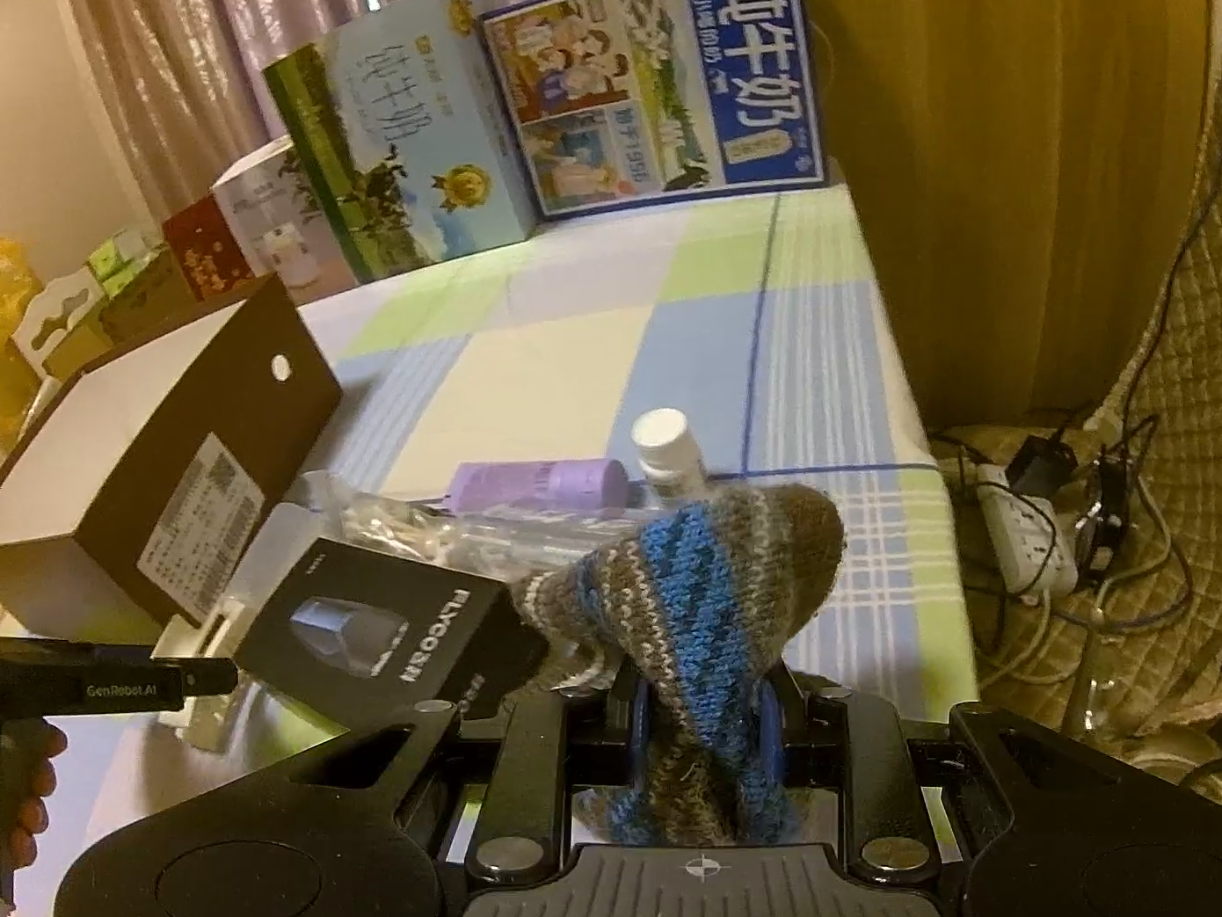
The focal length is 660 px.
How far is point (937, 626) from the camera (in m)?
0.242
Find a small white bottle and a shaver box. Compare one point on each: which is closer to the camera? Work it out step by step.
Small white bottle: at (671, 459), depth: about 28.2 cm
Shaver box: at (363, 634), depth: about 23.4 cm
Depths: 23.4 < 28.2
Closer to the camera: shaver box
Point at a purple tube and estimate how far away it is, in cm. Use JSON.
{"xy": [593, 483], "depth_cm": 29.5}
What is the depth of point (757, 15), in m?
0.423
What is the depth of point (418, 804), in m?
0.067
